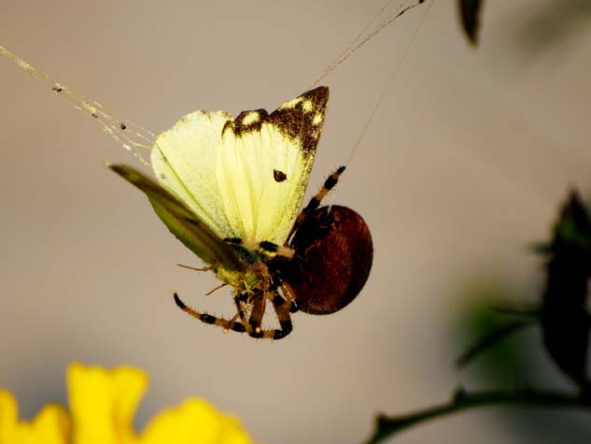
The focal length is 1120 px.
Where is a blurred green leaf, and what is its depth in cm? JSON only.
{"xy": [568, 293], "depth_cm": 18.7}
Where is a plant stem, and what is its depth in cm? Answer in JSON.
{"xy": [512, 400], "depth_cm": 18.6}
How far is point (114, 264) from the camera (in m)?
0.19
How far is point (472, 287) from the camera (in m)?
0.24
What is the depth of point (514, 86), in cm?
24.3
